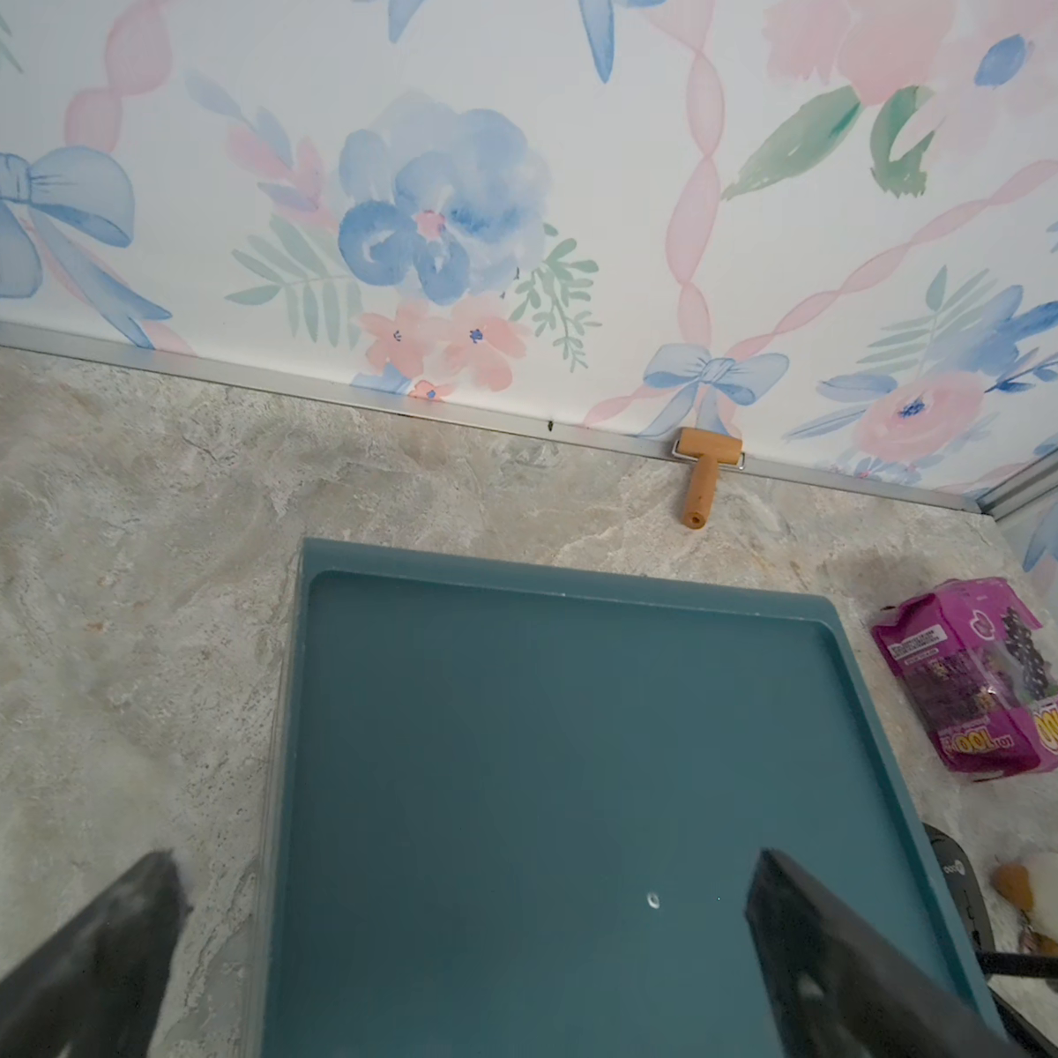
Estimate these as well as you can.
The width of the purple packet located at [981, 677] is 12.1 cm.
The distance of the purple packet located at [981, 677] from the brown-and-white plush keychain located at [1055, 892] is about 15.1 cm.
The distance from the camera to the brown-and-white plush keychain located at [1055, 892] is 44.9 cm.
